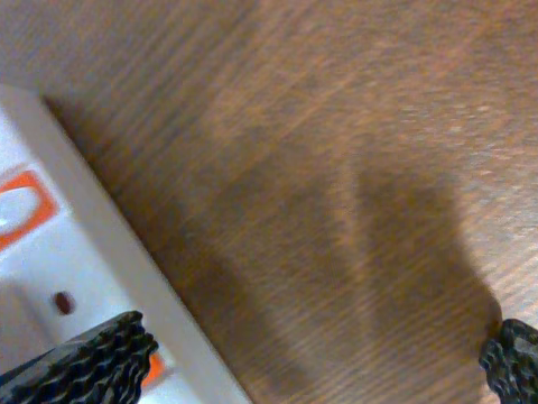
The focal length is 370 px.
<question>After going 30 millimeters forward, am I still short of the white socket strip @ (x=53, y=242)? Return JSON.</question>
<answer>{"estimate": false}</answer>
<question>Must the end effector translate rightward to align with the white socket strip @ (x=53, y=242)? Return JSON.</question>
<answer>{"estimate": false}</answer>
